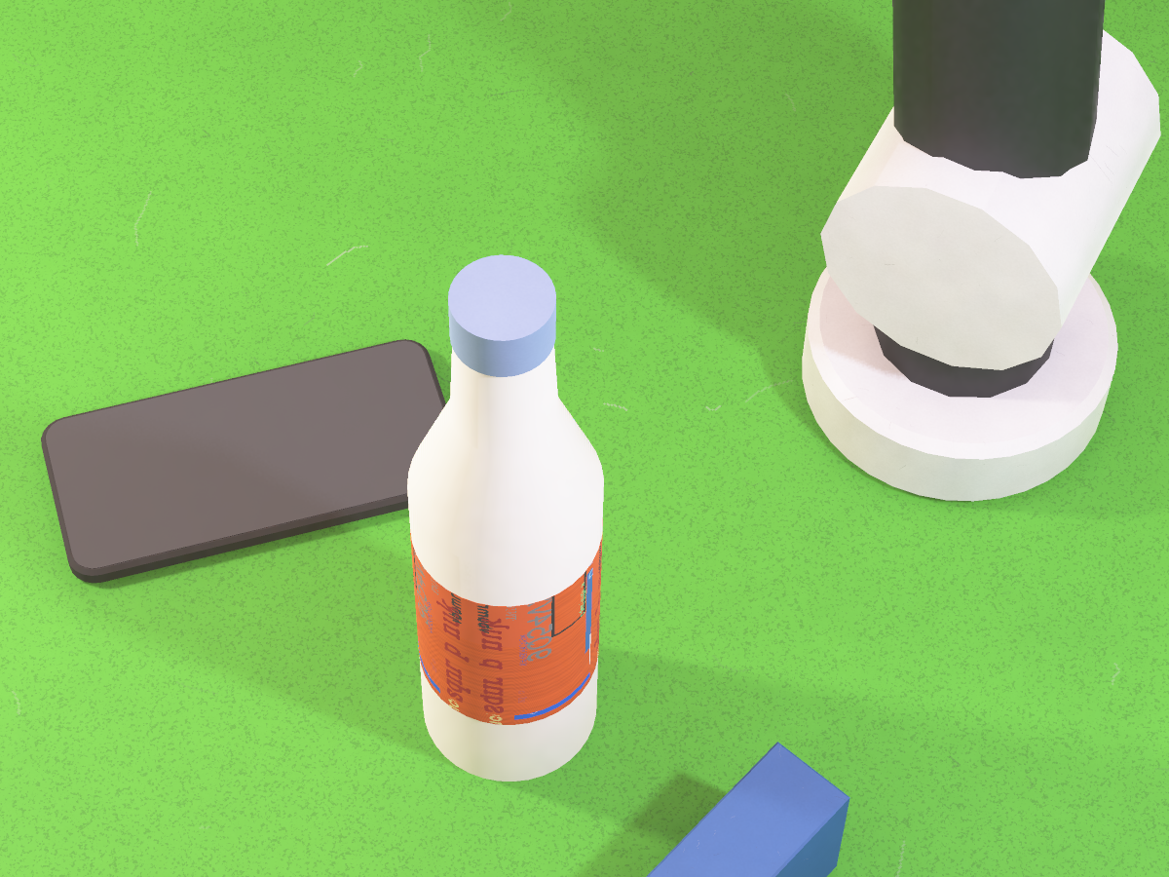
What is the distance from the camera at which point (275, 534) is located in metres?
1.00

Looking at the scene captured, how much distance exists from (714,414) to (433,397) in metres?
0.10

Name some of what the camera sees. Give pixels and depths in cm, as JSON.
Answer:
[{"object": "bottle", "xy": [507, 538], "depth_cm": 82.7}]

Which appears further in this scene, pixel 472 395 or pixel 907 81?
pixel 907 81

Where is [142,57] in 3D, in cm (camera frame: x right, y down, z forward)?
(-17.9, -15.4, 113.1)

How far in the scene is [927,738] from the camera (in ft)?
3.14

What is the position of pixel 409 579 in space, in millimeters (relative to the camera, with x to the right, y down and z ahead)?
(-62, 50, 992)

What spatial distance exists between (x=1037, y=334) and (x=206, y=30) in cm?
39.6

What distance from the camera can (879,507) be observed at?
101.2cm

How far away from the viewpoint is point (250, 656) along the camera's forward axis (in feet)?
3.19

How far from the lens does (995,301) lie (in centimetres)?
92.1

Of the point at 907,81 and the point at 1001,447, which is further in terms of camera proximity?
the point at 1001,447

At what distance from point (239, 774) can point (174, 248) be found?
9.07 inches

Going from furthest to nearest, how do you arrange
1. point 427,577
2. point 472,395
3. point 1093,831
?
point 1093,831 → point 427,577 → point 472,395

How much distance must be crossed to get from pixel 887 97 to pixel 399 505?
27.6 centimetres

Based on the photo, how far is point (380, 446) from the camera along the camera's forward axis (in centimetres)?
101.4

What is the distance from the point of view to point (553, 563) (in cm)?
83.9

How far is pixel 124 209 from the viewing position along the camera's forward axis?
1.09 m
